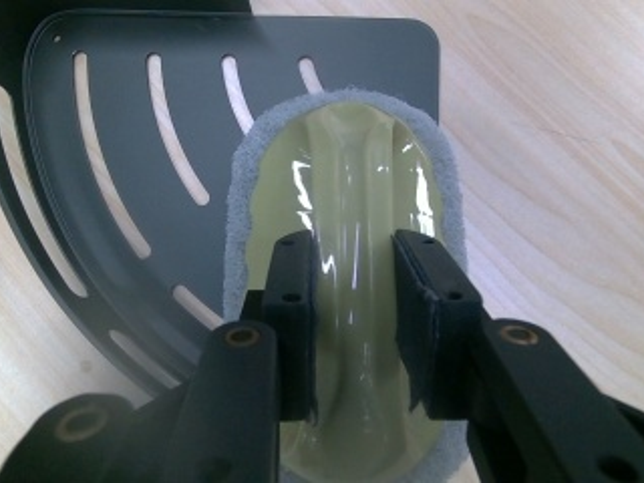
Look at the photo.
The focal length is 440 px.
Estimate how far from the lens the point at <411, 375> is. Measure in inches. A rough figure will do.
4
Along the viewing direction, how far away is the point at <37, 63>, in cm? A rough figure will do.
23
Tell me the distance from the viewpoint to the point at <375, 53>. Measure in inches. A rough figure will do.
9
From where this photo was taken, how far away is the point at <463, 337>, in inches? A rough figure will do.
3
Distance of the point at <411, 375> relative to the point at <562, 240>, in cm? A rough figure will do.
17
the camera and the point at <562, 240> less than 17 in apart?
Yes
